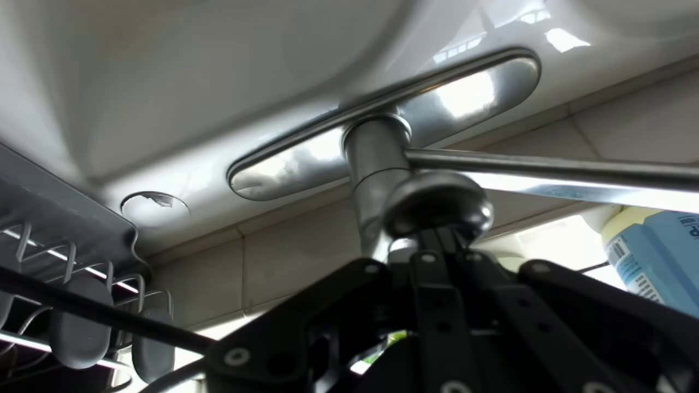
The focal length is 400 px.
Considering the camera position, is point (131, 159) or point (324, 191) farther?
point (324, 191)

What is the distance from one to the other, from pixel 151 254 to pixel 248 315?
12.6 cm

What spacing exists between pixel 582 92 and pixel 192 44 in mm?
283

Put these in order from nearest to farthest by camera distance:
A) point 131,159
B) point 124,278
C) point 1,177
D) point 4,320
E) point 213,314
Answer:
point 4,320, point 1,177, point 131,159, point 124,278, point 213,314

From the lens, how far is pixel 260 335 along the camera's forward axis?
92 mm

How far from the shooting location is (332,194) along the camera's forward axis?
0.360m

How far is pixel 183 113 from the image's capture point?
0.897 feet

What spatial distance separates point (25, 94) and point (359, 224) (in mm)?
219

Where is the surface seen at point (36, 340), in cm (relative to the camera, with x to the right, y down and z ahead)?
(-19.4, 8.7, 24.6)

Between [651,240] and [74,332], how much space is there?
37.0 centimetres

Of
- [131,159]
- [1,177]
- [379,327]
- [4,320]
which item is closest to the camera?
[379,327]

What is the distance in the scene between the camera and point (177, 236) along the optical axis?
378mm

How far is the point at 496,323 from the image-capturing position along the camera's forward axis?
0.099 m

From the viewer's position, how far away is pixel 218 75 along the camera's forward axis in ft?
0.838

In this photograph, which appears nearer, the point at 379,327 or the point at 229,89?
the point at 379,327

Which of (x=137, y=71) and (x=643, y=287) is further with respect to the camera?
(x=643, y=287)

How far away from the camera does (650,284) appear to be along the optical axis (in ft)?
0.865

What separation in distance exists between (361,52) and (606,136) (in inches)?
7.92

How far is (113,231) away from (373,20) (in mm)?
254

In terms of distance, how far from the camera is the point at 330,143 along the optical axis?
0.302 m

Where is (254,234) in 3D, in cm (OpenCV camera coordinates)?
(-9.3, 3.5, 38.3)

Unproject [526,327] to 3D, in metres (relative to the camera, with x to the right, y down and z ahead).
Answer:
(0.038, 0.029, 0.088)

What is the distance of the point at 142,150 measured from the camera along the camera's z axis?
292 millimetres
